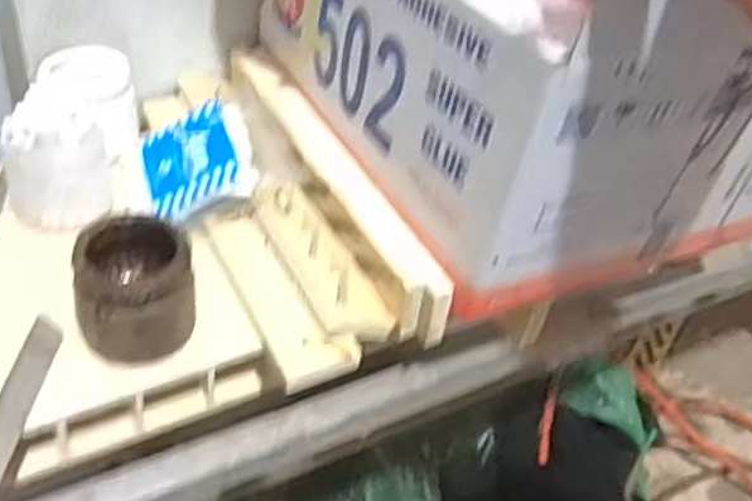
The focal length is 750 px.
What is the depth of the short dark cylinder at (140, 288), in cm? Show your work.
Edges: (133, 214), (133, 363)
Actual size ≈ 7.2 cm
Size in pixels = 363 − 214 = 149 px
Distance = focal length × actual size / size in pixels = 750 × 7.2 / 149 = 36.2 cm
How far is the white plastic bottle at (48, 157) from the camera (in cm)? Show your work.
Edges: (36, 83), (36, 227)
Actual size ≈ 8.2 cm
Size in pixels = 227 − 83 = 144 px
Distance = focal length × actual size / size in pixels = 750 × 8.2 / 144 = 42.7 cm
